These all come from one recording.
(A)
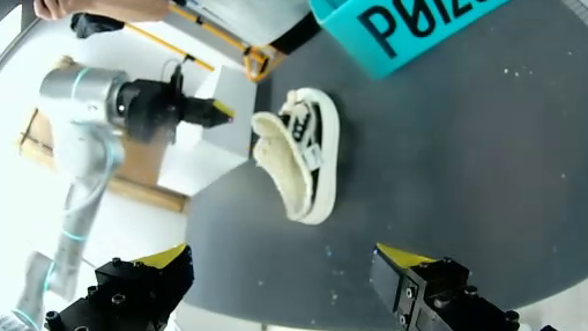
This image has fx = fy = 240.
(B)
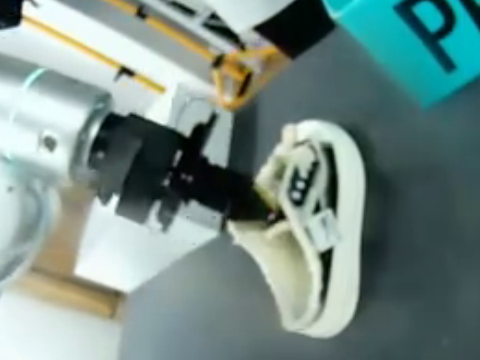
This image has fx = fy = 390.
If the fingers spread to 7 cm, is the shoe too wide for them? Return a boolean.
True
